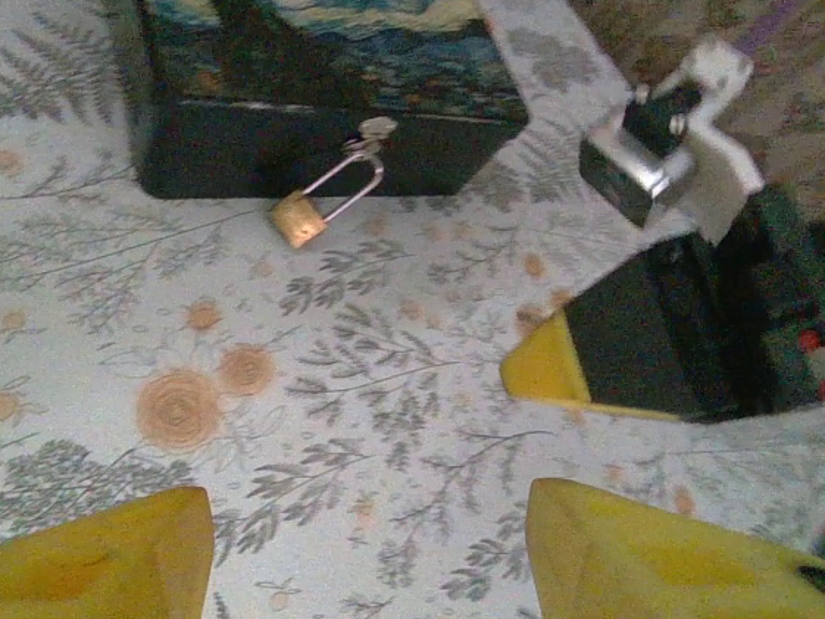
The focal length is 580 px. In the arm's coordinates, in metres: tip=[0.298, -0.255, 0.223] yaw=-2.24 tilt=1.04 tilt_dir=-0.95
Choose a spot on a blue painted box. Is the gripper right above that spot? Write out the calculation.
Blue painted box: at (327, 8)
Spot straight below the gripper: (174, 589)
Gap right in the image ~ 0.026 m
Gap up in the image ~ 0.305 m
Image right, in the arm's axes = (cos(yaw), sin(yaw)) = (cos(-2.24), sin(-2.24)) = (-0.620, -0.784)
Image up, in the arm's axes = (-sin(yaw), cos(yaw)) = (0.784, -0.620)
Move = gap right * image right + gap up * image up = 0.026 * (-0.620, -0.784) + 0.305 * (0.784, -0.620) = (0.223, -0.209) m
Goal = tip + move = (0.298, -0.255) + (0.223, -0.209) = (0.521, -0.464) m
Distance to move = sqrt(0.223**2 + (-0.209)**2) = 0.306 m
Lined up (within 0.02 m)? 0.306 >= 0.02, so no
